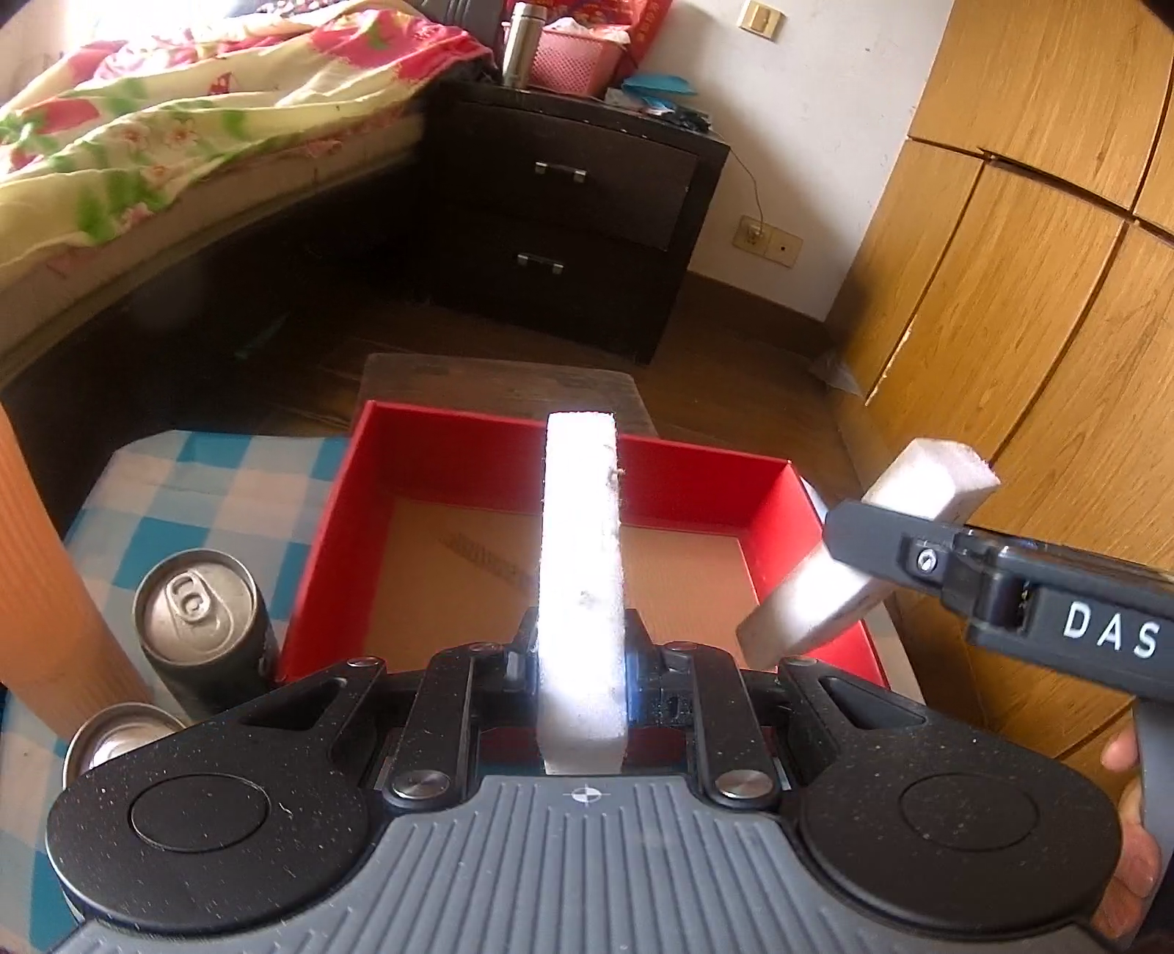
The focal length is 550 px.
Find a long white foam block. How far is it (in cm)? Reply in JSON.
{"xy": [583, 558], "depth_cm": 12.3}
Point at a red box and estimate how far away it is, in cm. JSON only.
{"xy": [455, 455], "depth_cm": 33.1}
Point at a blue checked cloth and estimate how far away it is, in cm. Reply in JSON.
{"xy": [176, 499], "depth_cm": 28.8}
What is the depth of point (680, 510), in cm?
38.0
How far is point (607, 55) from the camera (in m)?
0.848
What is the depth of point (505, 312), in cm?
106.6
